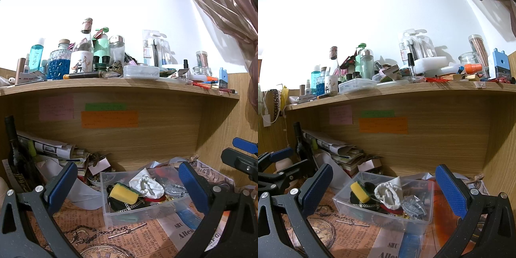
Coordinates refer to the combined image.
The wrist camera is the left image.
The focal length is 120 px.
Which one is farther, camera-wise: the cluttered shelf at <108, 85> or the white drawstring pouch at <147, 184>?
the white drawstring pouch
How far away from the viewer does point <158, 141> sit?
49.9 cm
Given the yellow sponge at <124, 194> and point <197, 144>, return the one closer to the camera.
the yellow sponge at <124, 194>
Distance of the yellow sponge at <124, 194> relative to point <160, 142>?
30.0 cm
which is nearer, point <160, 142> or point <126, 43>
point <126, 43>
What distance is there between point <197, 144> and the cluttered shelf at <108, 85>?
53.2 cm
